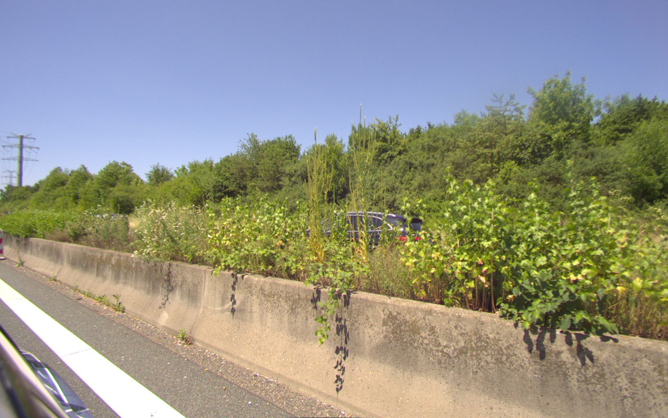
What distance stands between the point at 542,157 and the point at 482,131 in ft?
17.4

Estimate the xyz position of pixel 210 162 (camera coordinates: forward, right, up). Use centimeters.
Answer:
(6341, -2166, 808)

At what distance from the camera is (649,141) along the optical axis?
1881 cm

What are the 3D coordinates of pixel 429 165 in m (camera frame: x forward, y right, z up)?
(29.59, 8.62, 3.46)

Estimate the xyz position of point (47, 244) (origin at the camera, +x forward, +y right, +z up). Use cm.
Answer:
(891, -722, -91)

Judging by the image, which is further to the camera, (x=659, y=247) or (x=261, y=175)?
(x=261, y=175)

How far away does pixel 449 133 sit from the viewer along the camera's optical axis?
31.3 metres

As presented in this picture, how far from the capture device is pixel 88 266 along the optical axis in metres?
6.73

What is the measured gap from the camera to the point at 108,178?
75724mm

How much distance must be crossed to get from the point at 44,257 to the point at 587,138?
30.3 m

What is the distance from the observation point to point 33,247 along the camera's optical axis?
32.2 feet

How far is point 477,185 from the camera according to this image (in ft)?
7.95

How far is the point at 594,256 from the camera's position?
1.93m

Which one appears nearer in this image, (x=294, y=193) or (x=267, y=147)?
(x=294, y=193)

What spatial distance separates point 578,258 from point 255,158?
4425cm

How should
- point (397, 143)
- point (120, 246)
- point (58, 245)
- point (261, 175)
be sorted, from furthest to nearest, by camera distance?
point (261, 175) → point (397, 143) → point (58, 245) → point (120, 246)

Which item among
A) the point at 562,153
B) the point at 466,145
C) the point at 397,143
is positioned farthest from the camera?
the point at 397,143

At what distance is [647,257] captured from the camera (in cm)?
184

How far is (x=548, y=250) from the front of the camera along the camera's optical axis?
6.91 feet

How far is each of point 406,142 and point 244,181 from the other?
2232 centimetres

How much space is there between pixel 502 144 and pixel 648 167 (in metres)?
11.2

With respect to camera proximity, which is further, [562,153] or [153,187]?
[153,187]

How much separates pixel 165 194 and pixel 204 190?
45.5 ft
